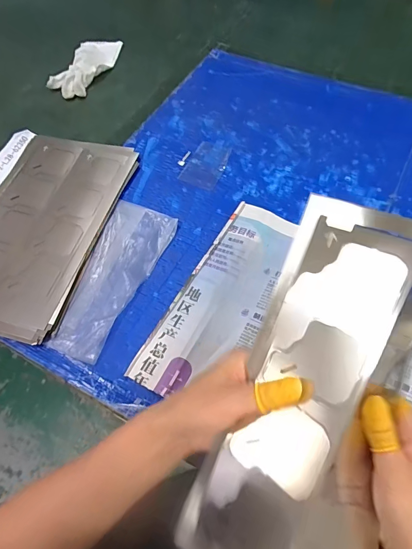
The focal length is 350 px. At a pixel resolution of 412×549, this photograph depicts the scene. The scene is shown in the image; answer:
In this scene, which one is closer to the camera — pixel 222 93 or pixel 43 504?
pixel 43 504

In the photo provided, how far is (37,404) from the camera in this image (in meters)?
1.129

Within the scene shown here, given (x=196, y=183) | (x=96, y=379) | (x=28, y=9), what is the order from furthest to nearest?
(x=28, y=9)
(x=196, y=183)
(x=96, y=379)

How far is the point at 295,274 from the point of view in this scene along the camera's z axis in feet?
0.897

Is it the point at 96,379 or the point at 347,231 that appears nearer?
the point at 347,231

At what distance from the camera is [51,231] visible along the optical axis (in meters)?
0.456

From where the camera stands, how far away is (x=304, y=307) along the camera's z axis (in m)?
0.269

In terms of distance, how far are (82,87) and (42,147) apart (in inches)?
6.24

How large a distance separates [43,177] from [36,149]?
76 millimetres

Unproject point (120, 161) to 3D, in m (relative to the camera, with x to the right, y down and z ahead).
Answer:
(-0.130, -0.172, 0.529)

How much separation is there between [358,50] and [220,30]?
275 mm

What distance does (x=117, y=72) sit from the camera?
654mm

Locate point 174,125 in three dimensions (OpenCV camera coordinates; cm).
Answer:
(-5.3, -24.7, 57.5)

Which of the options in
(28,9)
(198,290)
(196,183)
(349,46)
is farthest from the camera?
(28,9)

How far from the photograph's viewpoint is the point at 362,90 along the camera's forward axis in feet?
1.953

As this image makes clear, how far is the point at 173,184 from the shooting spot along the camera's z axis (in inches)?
20.14

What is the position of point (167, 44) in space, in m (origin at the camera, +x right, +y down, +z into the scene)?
(-0.077, -0.459, 0.692)

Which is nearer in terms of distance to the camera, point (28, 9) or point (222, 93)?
point (222, 93)

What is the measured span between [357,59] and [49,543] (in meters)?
0.822

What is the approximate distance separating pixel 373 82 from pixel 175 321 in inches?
21.67

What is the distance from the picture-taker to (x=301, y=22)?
72.1 cm

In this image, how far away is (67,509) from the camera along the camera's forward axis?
281mm

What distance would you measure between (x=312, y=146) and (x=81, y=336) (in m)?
0.429
